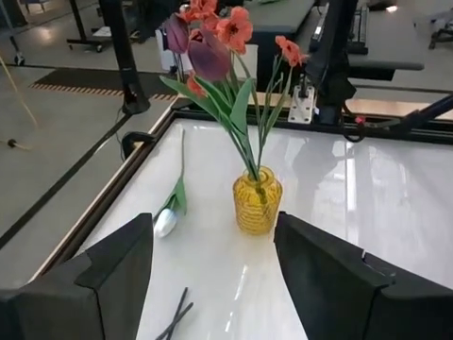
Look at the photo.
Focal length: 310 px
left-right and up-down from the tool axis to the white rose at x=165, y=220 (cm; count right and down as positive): (-5, 18)
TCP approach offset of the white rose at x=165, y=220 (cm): 34
